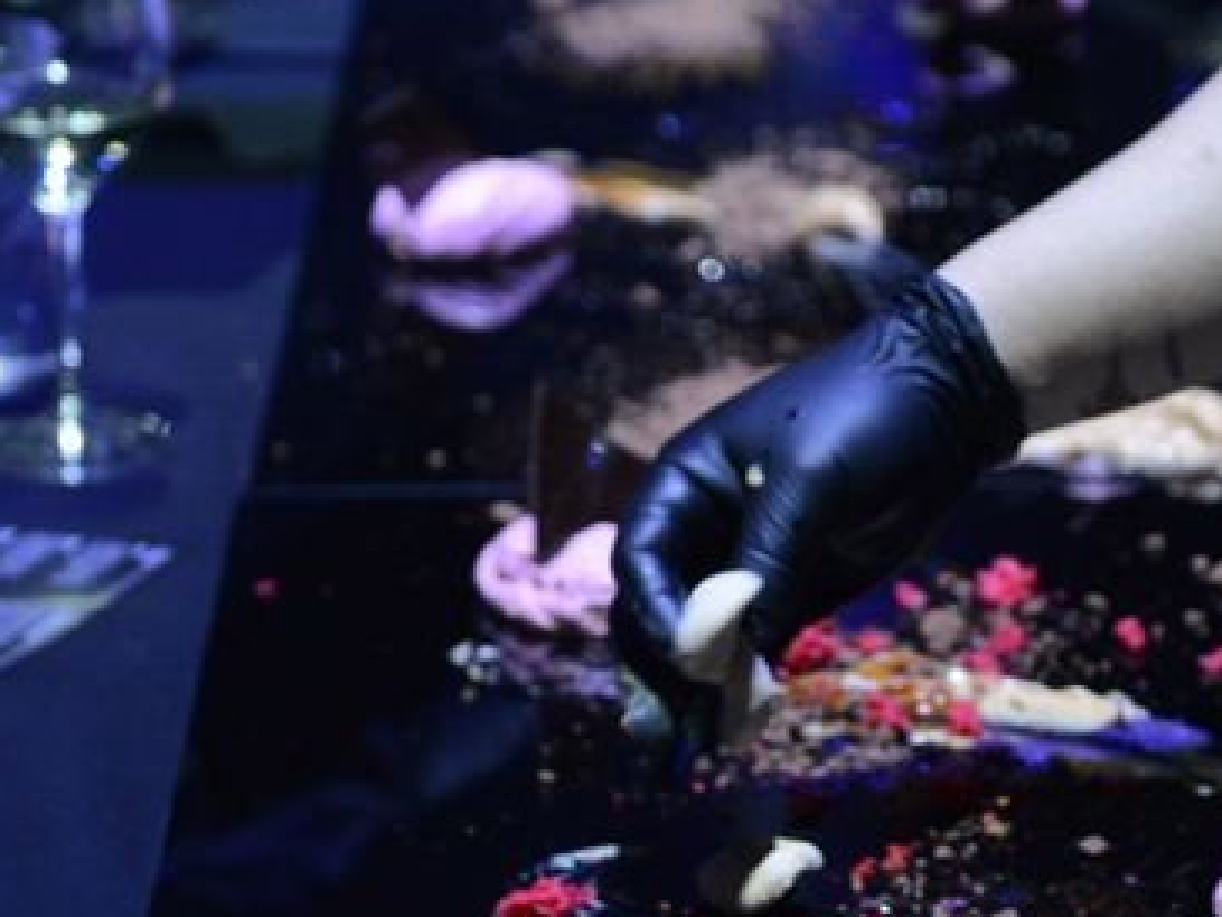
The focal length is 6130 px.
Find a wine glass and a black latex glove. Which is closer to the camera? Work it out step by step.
Wine glass: at (62, 95), depth ~ 211.0 cm
Black latex glove: at (814, 482), depth ~ 180.1 cm
Depths: 180.1 < 211.0
Closer to the camera: black latex glove
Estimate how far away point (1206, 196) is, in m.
1.843
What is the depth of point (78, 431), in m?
2.124
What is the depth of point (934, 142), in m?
2.411
